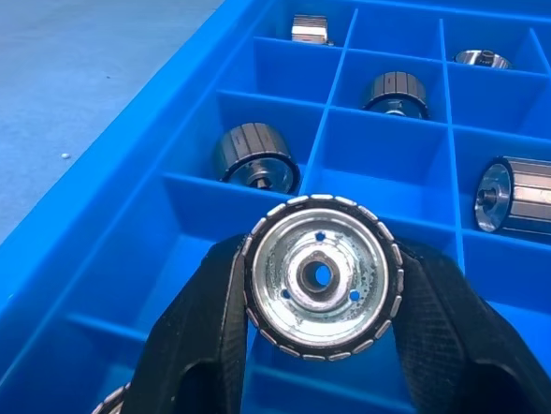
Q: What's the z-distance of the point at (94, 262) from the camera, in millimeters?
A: About 103mm.
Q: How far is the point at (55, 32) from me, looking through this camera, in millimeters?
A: About 317mm.
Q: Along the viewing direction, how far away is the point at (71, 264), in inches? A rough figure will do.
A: About 4in.
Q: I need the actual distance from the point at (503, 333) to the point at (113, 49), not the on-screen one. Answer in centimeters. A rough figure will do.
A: About 32cm.
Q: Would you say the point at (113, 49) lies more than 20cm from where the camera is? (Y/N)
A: Y.
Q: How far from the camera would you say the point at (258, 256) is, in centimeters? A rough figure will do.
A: About 9cm.
